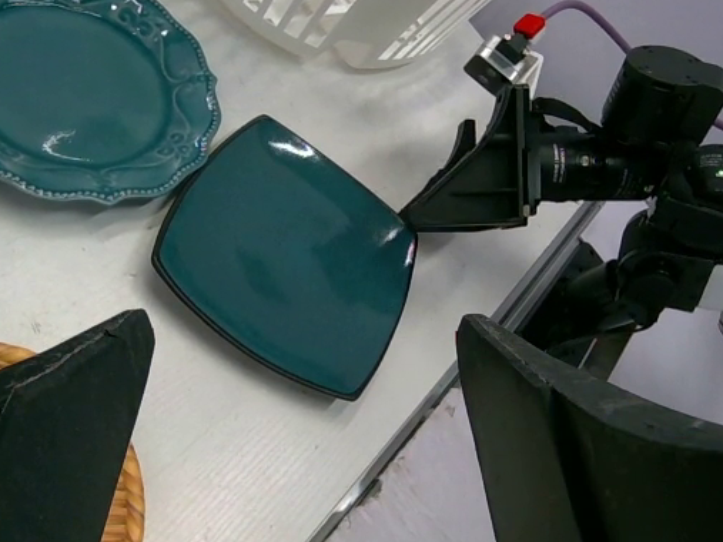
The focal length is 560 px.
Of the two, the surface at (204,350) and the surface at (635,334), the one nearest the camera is the surface at (204,350).
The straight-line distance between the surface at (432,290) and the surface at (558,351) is 15 cm.
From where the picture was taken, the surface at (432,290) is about 50 cm away.
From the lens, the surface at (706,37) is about 65 cm away.
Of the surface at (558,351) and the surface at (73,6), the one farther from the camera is the surface at (558,351).
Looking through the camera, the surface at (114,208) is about 36 cm away.
